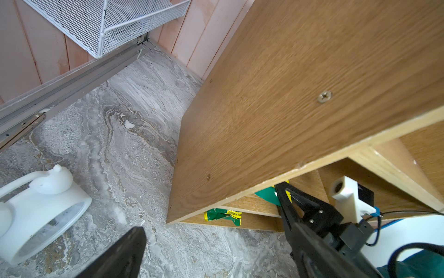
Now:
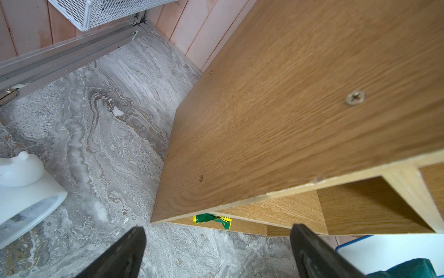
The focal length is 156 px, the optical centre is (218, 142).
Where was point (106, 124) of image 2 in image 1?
[120, 137]
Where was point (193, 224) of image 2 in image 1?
[205, 223]
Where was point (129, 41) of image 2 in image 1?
[135, 59]
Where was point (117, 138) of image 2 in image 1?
[130, 148]
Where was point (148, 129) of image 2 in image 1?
[157, 138]
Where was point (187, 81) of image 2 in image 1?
[190, 90]
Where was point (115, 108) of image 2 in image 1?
[126, 121]
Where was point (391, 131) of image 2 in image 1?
[349, 120]
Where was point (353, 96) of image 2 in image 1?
[323, 96]
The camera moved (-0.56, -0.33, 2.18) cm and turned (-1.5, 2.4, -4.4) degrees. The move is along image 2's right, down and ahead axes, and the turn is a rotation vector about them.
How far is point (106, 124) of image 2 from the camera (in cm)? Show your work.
Same point in image 1: (120, 137)
Lens distortion: small
Corrected for the turn = (120, 137) rotated by (1.5, -2.4, 4.4) degrees = (111, 125)
Disparity in x = 111 − 106 = 5 px, too small to triangulate
Depth ≈ 29.6 cm
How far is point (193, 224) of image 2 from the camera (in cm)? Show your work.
Same point in image 1: (205, 223)
Lens distortion: small, but non-square pixels can throw off triangulation
Depth ≈ 30.5 cm
